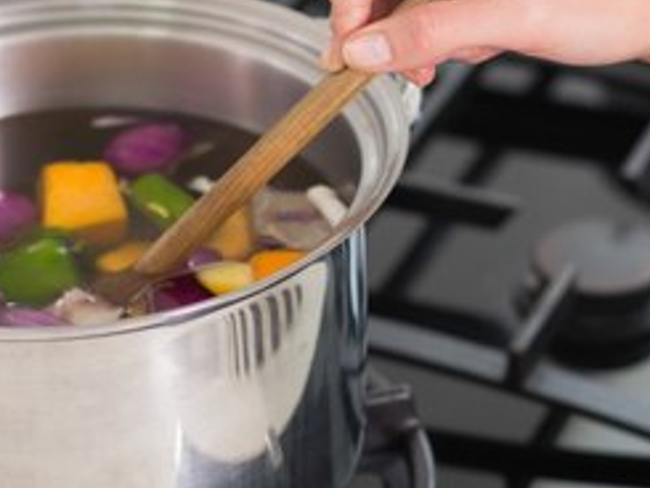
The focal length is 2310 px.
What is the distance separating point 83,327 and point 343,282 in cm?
13

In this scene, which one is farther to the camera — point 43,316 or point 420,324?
point 420,324

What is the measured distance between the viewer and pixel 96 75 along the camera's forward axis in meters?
1.05

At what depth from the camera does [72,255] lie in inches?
39.4

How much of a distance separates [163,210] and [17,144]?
0.28ft

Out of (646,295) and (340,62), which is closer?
(340,62)

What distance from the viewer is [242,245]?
1.00 meters

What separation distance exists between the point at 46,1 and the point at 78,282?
13 centimetres

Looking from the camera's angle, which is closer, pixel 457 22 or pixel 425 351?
pixel 457 22

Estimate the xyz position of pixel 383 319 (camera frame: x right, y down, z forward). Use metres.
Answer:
(0.03, 0.04, 1.15)

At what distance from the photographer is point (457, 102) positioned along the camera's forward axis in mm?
1317

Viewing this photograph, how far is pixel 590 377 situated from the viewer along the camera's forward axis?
1114 millimetres

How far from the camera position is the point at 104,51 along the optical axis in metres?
1.04

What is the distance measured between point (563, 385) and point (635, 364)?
0.05m

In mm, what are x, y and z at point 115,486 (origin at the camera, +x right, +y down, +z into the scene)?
(-77, 89, 852)

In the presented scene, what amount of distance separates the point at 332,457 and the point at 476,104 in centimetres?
44

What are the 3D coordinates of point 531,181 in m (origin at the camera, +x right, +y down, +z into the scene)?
(0.11, -0.03, 1.28)

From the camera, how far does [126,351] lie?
813 millimetres

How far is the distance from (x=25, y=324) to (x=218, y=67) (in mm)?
186

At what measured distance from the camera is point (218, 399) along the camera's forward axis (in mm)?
850

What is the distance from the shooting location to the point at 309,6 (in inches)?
53.0
